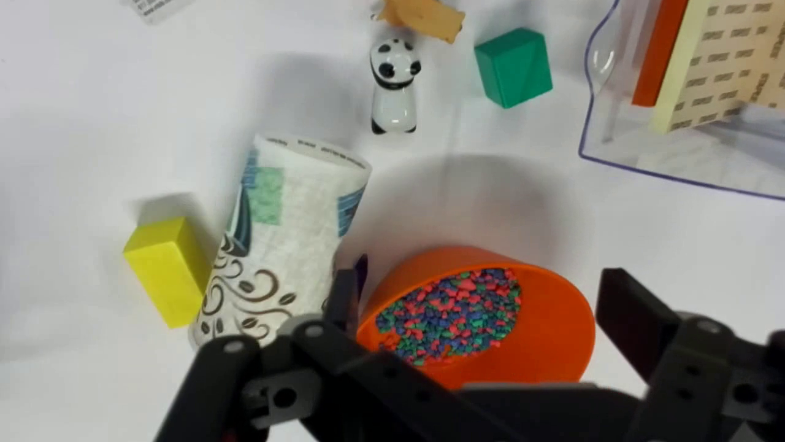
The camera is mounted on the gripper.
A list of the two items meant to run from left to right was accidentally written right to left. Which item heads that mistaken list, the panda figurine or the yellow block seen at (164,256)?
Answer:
The panda figurine.
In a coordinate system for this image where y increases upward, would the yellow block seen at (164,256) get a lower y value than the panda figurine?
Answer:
Yes.
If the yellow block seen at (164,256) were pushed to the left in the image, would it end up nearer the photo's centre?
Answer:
No.
